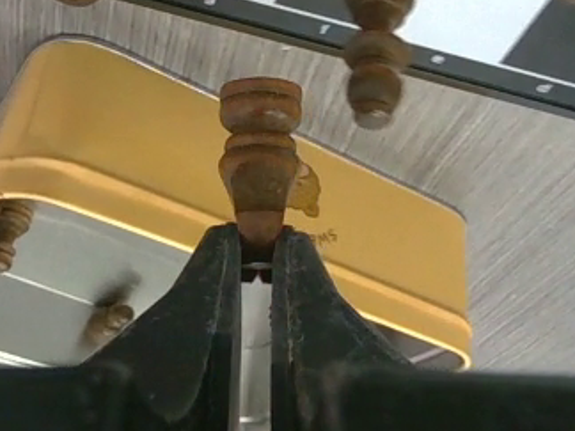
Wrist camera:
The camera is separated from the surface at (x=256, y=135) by 14.7 centimeters.
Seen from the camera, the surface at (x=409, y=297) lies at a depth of 26.5 centimeters.
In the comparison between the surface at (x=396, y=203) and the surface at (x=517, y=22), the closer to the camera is the surface at (x=517, y=22).
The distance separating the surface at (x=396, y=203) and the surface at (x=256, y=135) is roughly 14.4 centimeters.
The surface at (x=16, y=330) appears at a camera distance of 37.4 centimeters.
